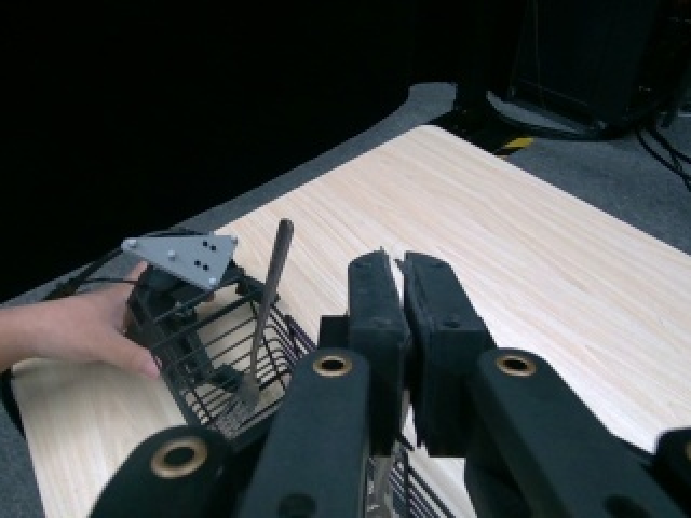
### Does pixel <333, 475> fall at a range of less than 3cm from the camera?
No.

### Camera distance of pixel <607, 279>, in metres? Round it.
0.46m.

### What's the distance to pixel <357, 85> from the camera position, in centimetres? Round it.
136cm.

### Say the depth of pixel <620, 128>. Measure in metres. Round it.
1.62m.

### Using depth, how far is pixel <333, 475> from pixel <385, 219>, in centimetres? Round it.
51cm.

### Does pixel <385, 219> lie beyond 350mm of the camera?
Yes.

